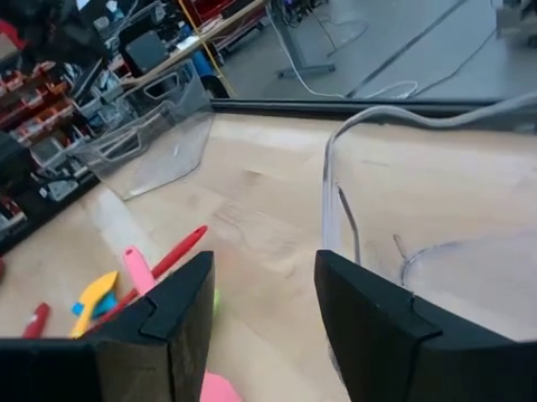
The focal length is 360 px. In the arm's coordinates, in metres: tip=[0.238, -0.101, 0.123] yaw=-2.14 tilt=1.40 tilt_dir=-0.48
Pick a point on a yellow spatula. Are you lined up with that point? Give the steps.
Yellow spatula: pixel (99, 288)
Going straight down, the gripper lands: below the picture
Error right in the picture ≈ -0.224 m
Error up in the picture ≈ 0.193 m
Picture right, in the arm's axes = (cos(yaw), sin(yaw)) = (cos(-2.14), sin(-2.14)) = (-0.539, -0.842)
Picture up, in the arm's axes = (-sin(yaw), cos(yaw)) = (0.842, -0.539)
Move = error right × picture right + error up × picture up = -0.224 × (-0.539, -0.842) + 0.193 × (0.842, -0.539) = (0.283, 0.085) m
New position = tip + move = (0.238, -0.101) + (0.283, 0.085) = (0.521, -0.016) m
Distance to move = √(0.283² + 0.085²) = 0.295 m
Lined up (within 0.02 m)? 0.295 ≥ 0.02, so no
